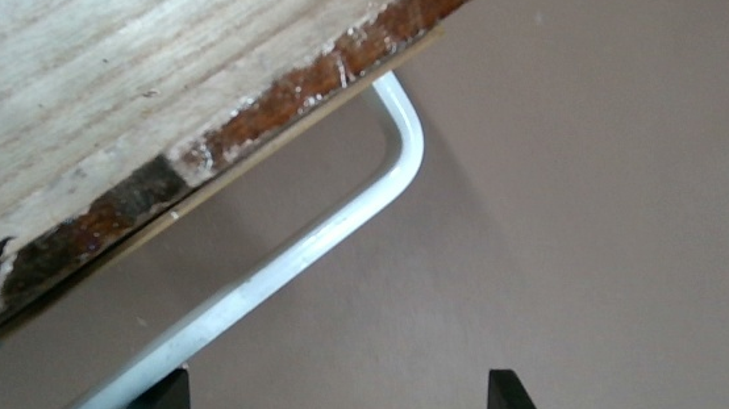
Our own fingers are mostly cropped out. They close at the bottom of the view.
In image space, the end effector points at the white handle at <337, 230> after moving up.
